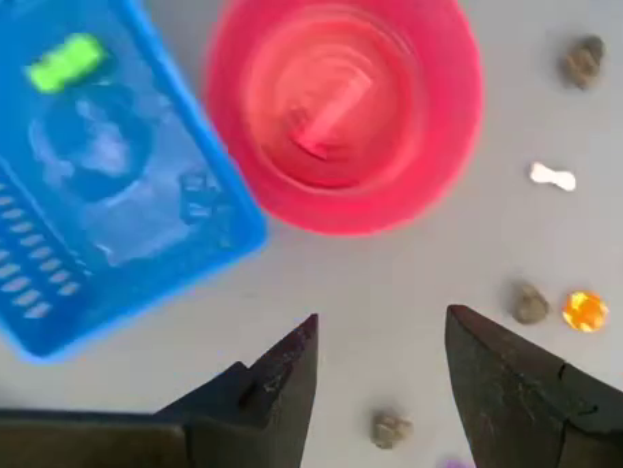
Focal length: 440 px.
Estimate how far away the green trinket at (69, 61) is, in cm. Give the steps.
True size ≈ 3.6 cm
Edges: (34, 87), (99, 41)
Apparent size = sqrt((99 - 34)^2 + (87 - 41)^2) = 80 px
Distance from the camera = focal length * true size / apparent size = 440 * 3.6 / 80 = 19.8 cm
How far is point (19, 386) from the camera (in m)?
0.24
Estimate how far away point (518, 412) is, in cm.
7.1
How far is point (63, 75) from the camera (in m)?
0.20
